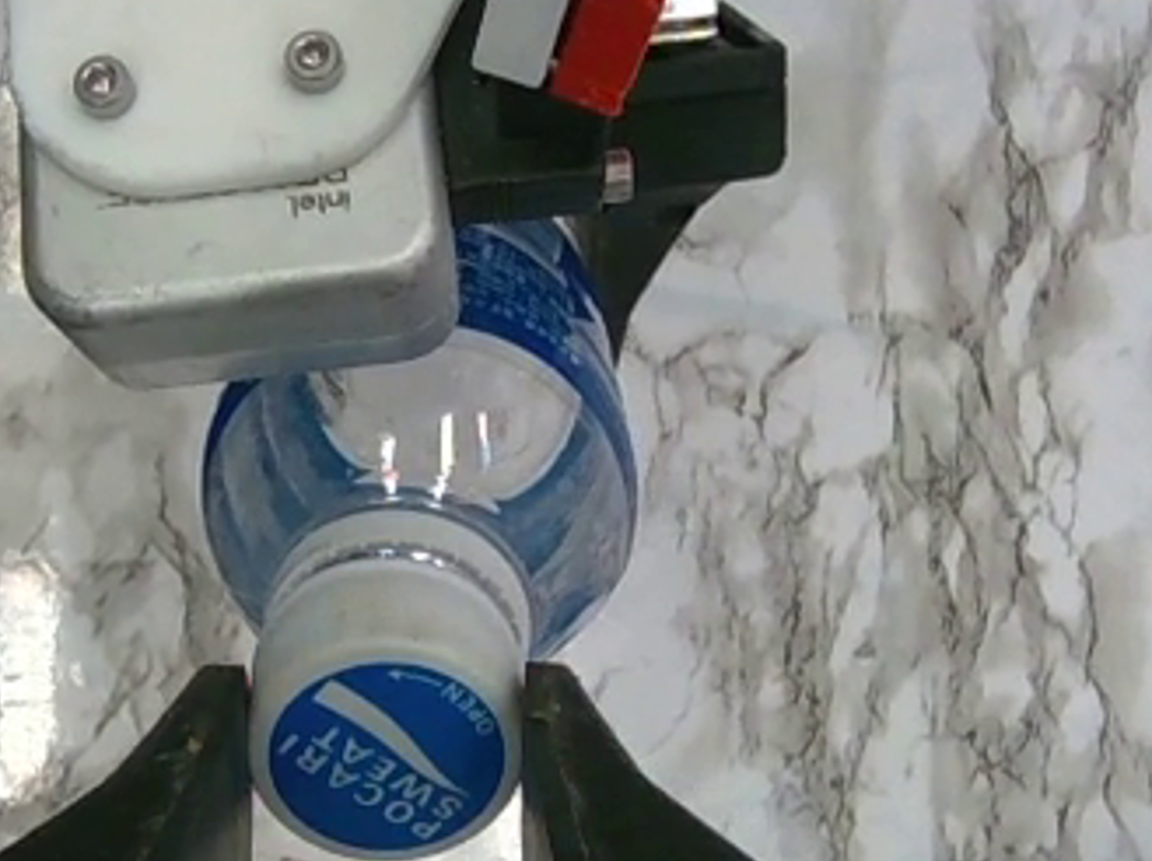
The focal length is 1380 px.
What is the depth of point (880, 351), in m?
0.407
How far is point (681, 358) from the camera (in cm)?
40.3
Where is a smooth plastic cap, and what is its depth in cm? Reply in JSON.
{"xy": [390, 663], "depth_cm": 13.7}
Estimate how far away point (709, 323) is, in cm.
40.3
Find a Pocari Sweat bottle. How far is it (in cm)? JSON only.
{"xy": [421, 523], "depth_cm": 15.6}
